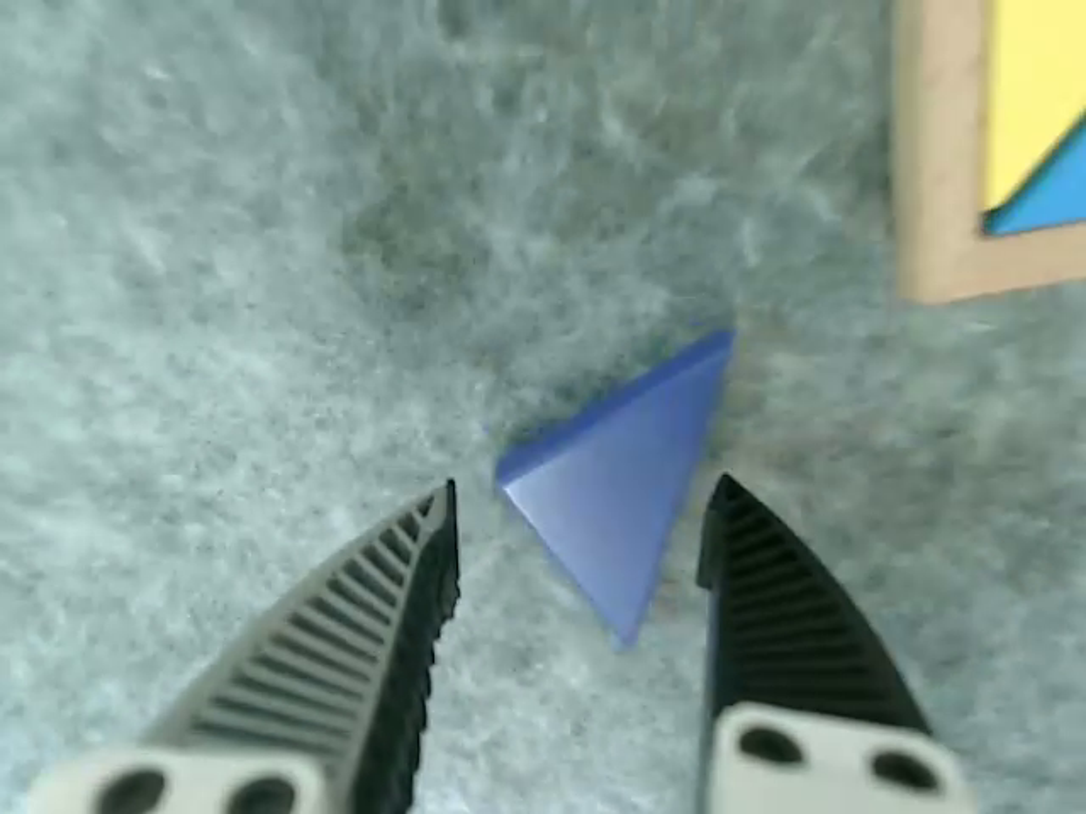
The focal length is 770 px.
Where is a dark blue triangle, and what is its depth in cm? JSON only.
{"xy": [615, 484], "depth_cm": 13.1}
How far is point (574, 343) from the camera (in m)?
0.13
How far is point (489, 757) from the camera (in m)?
0.17
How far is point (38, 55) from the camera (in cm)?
10.8
